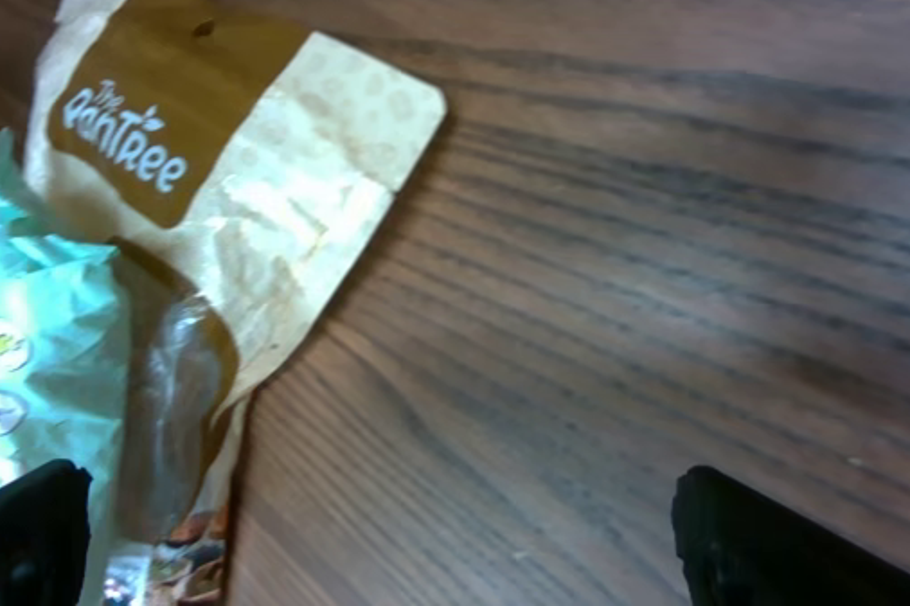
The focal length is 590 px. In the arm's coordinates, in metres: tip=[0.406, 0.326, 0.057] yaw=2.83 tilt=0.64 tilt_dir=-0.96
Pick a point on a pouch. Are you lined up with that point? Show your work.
Pouch: pixel (258, 173)
Going straight down, the gripper lands at: (521, 407)
Error right in the picture ≈ -0.059 m
Error up in the picture ≈ 0.059 m
Picture right, in the arm's axes = (cos(yaw), sin(yaw)) = (cos(2.83), sin(2.83)) = (-0.952, 0.307)
Picture up, in the arm's axes = (-sin(yaw), cos(yaw)) = (-0.307, -0.952)
Move = error right * picture right + error up * picture up = -0.059 * (-0.952, 0.307) + 0.059 * (-0.307, -0.952) = (0.038, -0.074) m
Target = tip + move = (0.406, 0.326) + (0.038, -0.074) = (0.444, 0.252) m
Distance to move = sqrt(0.038^2 + (-0.074)^2) = 0.083 m
Lined up (within 0.02 m)? 0.083 >= 0.02, so no
